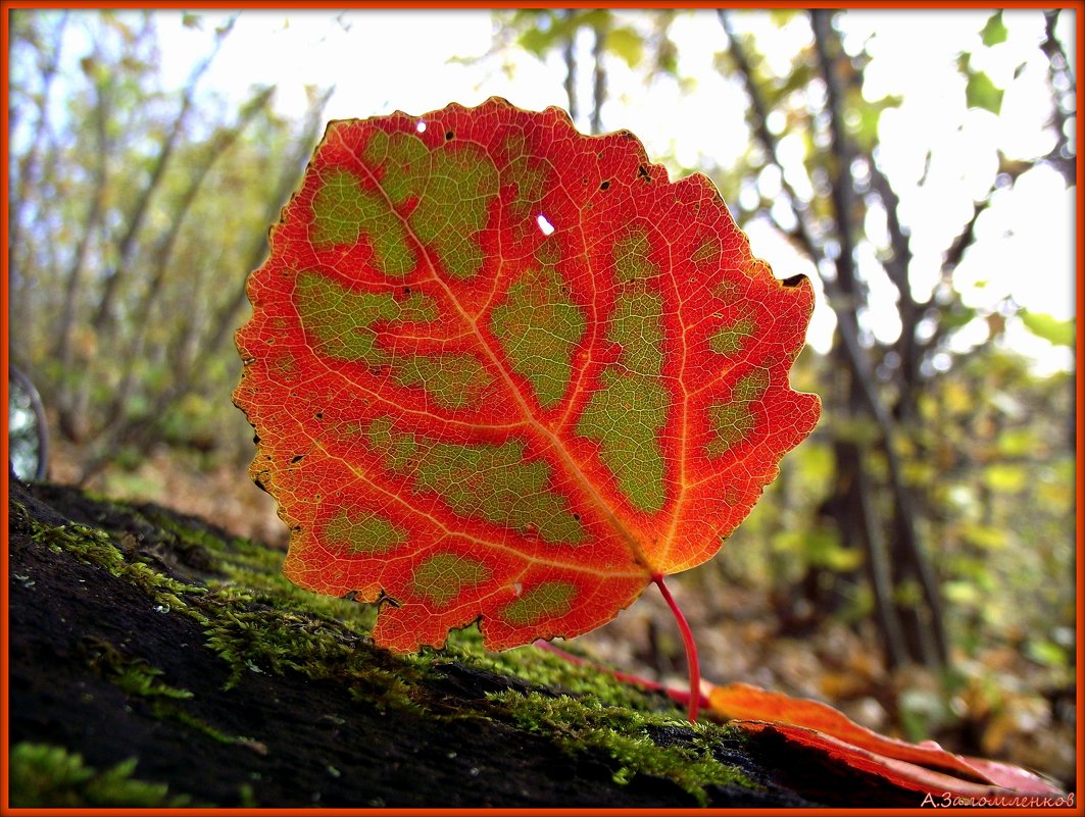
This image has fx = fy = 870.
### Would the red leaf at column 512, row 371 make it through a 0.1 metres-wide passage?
yes

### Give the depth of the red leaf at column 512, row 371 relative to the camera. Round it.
Looks like 0.09 metres.

